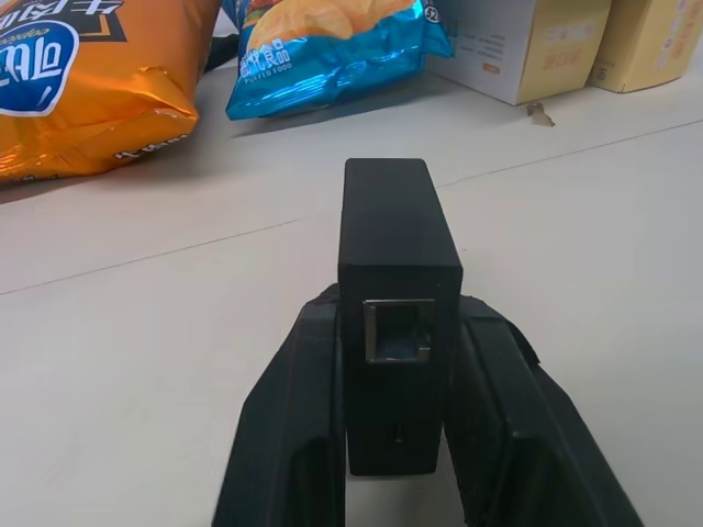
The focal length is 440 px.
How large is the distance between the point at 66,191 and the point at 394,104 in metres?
0.199

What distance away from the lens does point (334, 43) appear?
241 millimetres

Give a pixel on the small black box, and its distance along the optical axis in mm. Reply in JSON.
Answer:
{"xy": [394, 253], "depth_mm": 71}

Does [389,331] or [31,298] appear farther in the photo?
[31,298]

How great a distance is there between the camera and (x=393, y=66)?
25.6 cm

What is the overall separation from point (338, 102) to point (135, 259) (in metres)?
0.167

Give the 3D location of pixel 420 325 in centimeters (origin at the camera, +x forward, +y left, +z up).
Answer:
(7.3, -1.1, -1.0)

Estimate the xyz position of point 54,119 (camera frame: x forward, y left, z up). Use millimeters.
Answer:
(196, 137, 67)

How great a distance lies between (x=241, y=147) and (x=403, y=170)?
0.174m

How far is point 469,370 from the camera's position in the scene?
69mm

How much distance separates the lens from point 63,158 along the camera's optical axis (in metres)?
0.213

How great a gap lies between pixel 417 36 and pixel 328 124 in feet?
0.233

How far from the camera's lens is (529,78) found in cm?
25.3

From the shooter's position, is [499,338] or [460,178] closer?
[499,338]

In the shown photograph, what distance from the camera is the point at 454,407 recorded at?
3.09 inches

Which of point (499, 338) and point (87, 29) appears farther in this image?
point (87, 29)

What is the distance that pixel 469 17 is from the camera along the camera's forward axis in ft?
0.875

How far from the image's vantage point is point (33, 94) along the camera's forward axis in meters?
0.192
